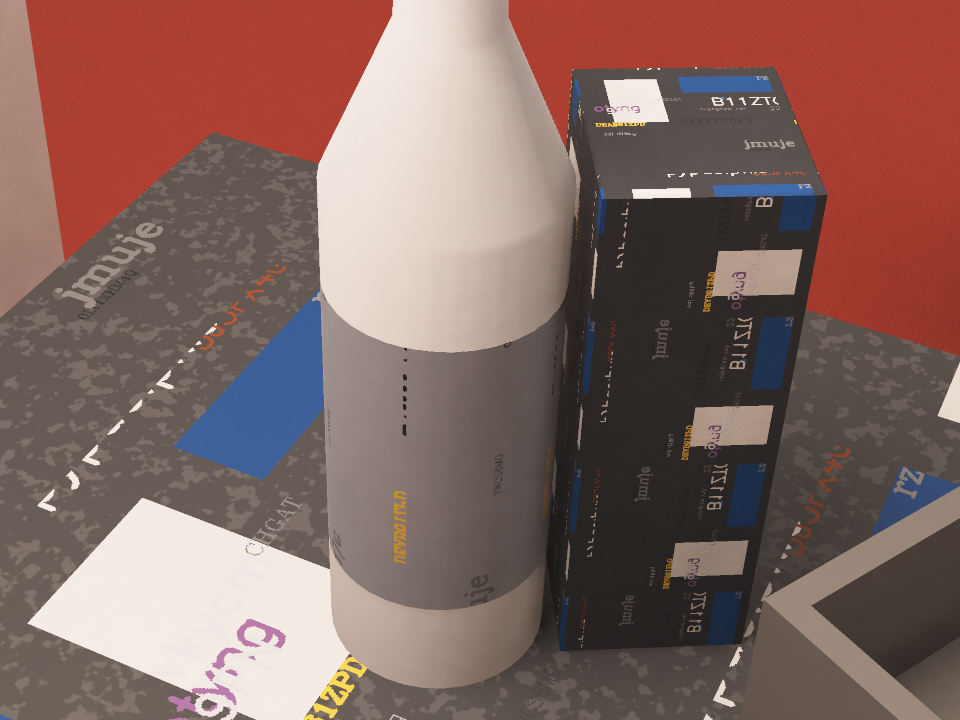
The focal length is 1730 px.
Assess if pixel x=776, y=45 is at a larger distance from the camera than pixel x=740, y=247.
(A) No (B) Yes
(B) Yes
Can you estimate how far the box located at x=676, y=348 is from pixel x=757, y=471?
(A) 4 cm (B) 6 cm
(B) 6 cm
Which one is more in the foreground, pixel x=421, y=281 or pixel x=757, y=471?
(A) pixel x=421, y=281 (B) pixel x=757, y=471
(A) pixel x=421, y=281
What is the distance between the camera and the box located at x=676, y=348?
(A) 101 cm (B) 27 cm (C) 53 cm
(C) 53 cm
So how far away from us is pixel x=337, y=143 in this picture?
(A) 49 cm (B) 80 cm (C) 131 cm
(A) 49 cm
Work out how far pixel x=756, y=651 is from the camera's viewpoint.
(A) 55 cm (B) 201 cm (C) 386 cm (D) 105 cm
(A) 55 cm
